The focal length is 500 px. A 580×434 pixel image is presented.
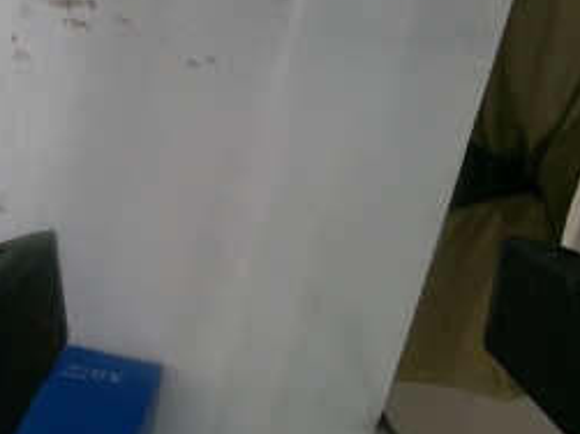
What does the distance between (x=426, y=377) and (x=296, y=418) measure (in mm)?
208

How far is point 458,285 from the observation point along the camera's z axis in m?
0.424

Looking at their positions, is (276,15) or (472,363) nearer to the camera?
(276,15)

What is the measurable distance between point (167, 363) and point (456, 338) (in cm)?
25.0

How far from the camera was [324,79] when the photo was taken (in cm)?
28.5

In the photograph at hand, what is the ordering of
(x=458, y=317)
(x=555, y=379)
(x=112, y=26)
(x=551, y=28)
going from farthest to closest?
(x=458, y=317) → (x=551, y=28) → (x=112, y=26) → (x=555, y=379)

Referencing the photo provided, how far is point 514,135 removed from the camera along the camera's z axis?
455 millimetres

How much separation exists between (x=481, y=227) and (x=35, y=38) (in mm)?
358

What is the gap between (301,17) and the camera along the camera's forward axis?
27.9cm

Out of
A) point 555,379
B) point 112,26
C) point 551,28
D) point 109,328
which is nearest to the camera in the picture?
point 555,379

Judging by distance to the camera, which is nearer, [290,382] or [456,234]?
[290,382]

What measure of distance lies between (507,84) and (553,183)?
0.088 m

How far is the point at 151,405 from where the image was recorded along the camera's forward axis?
26.9cm

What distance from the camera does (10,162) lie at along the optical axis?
0.275 meters

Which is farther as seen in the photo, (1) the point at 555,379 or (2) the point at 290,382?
(2) the point at 290,382

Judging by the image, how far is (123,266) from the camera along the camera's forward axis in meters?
0.290

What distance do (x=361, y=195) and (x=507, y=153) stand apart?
240 mm

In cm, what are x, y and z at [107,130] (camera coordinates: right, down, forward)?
(-10.5, -5.0, 27.8)

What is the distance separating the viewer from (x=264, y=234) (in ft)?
0.967

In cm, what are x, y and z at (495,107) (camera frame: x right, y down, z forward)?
(17.1, -9.3, 44.9)

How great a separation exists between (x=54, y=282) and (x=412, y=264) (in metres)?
0.246

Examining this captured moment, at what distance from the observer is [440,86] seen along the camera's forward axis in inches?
11.52

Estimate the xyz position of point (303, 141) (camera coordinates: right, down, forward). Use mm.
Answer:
(7, -43, 289)
